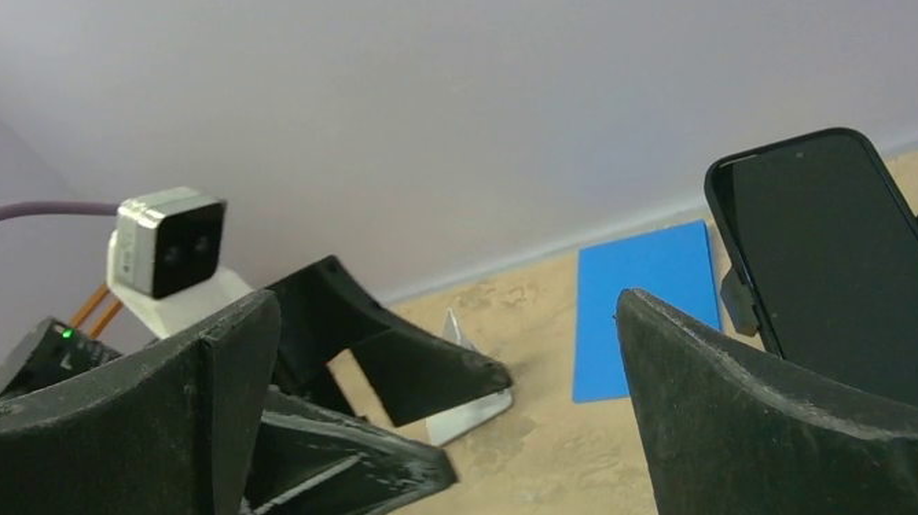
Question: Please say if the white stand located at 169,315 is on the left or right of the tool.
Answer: left

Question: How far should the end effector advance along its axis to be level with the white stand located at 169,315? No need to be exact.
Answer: 2 in

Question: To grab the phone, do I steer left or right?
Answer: right

